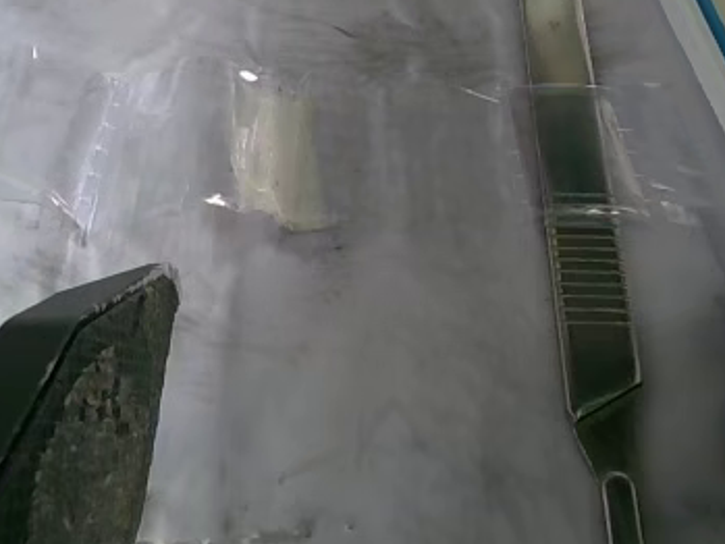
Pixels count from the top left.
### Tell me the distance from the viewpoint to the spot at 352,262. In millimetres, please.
about 111 mm

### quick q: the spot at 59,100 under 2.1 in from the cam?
no

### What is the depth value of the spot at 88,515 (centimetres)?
about 7.2 cm

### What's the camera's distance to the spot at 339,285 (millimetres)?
about 109 mm

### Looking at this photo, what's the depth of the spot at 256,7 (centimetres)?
about 14.7 cm

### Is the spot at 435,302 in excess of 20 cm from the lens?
no

